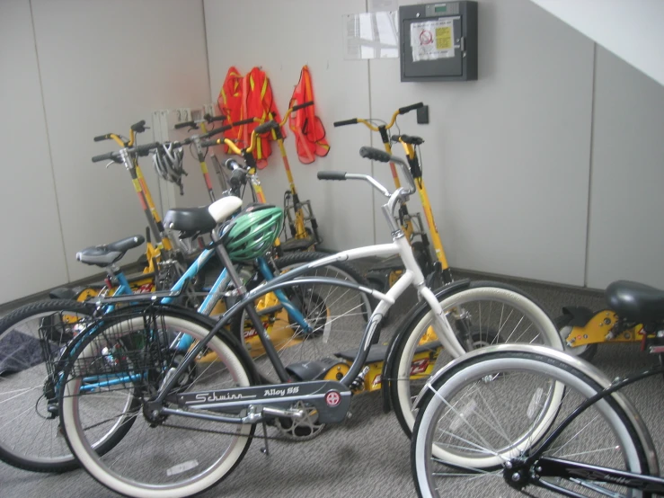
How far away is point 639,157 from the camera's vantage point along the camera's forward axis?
342cm

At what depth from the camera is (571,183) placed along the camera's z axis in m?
3.63

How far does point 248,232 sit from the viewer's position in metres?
2.29

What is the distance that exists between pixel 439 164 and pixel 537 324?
6.39ft

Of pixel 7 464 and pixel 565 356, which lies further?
pixel 7 464

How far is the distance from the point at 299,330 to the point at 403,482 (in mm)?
765

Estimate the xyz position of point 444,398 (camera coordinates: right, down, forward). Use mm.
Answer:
(292, 388, 1744)

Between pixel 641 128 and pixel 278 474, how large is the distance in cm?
247

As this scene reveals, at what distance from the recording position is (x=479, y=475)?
209 cm

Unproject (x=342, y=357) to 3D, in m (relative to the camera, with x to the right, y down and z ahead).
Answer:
(0.04, 0.40, 2.45)

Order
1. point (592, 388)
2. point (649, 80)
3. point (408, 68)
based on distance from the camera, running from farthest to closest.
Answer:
point (408, 68), point (649, 80), point (592, 388)

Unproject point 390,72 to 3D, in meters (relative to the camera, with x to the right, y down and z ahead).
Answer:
(0.36, -1.09, 4.15)

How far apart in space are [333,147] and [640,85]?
1.93 m

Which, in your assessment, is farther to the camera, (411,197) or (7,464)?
(411,197)

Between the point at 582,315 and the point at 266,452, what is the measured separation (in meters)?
1.40

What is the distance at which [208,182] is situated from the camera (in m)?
4.02

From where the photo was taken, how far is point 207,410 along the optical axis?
2.18 metres

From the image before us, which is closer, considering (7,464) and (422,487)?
(422,487)

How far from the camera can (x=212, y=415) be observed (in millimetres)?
2176

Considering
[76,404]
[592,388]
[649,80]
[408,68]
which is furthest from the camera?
[408,68]

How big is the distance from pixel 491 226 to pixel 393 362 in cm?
198

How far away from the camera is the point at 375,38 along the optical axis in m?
4.16

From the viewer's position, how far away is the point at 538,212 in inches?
149
